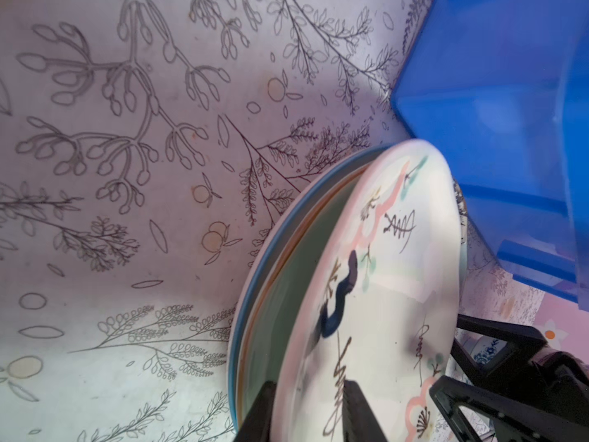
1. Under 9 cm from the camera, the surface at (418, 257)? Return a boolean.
false
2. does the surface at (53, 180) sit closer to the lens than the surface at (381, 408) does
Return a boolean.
true
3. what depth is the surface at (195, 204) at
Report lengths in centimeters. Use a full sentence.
Relative to the camera, the surface at (195, 204) sits at a depth of 12.0 cm.
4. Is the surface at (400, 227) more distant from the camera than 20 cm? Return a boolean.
false
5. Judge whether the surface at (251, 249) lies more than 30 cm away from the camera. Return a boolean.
false
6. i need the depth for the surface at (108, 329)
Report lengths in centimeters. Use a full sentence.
The camera sees the surface at (108, 329) at a depth of 11.1 cm.
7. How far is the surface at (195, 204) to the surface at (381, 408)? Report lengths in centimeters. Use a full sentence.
The distance from the surface at (195, 204) to the surface at (381, 408) is 16.2 cm.
